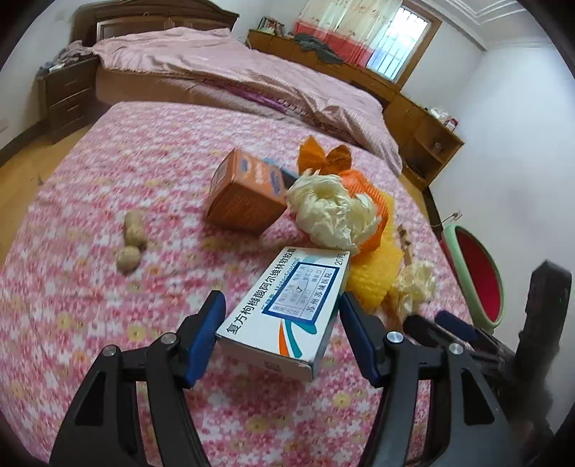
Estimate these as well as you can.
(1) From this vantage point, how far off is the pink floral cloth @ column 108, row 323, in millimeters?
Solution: That's 100 mm.
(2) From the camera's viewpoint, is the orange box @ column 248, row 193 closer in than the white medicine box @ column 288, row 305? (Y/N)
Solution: N
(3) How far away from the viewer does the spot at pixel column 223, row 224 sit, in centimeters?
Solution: It's roughly 17.1 cm from the lens.
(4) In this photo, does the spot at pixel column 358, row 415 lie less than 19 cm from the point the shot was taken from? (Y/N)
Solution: Y
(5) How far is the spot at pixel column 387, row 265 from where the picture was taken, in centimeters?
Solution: The camera is 19.5 cm from the spot at pixel column 387, row 265.
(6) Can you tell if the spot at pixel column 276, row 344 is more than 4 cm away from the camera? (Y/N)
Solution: Y
